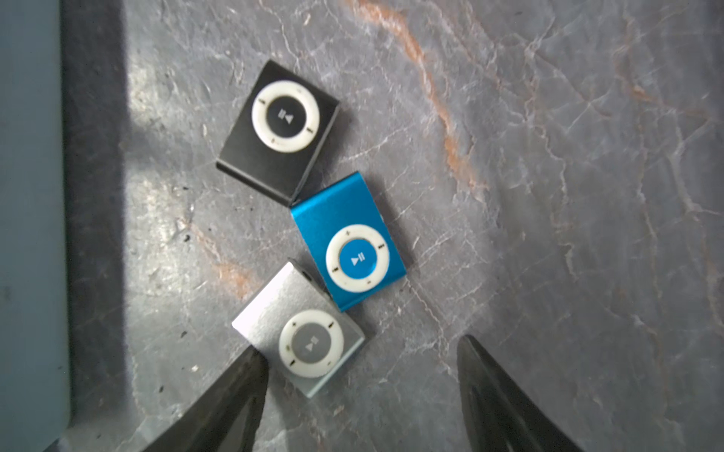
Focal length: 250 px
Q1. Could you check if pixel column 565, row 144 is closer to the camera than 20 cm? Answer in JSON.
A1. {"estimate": true}

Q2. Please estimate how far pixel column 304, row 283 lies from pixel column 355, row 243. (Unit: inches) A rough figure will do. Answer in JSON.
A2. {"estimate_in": 1}

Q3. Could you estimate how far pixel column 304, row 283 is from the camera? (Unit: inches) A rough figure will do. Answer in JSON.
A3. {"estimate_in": 4}

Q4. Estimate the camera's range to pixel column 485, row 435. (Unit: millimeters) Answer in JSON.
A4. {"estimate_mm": 80}

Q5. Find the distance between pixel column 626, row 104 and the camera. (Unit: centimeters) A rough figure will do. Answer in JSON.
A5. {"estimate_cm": 11}

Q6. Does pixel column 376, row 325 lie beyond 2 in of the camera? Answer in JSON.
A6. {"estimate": true}

